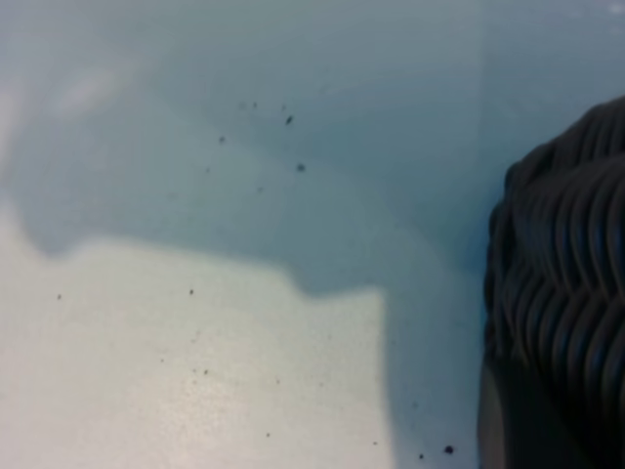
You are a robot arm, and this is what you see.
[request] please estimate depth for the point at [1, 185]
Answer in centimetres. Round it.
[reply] 12
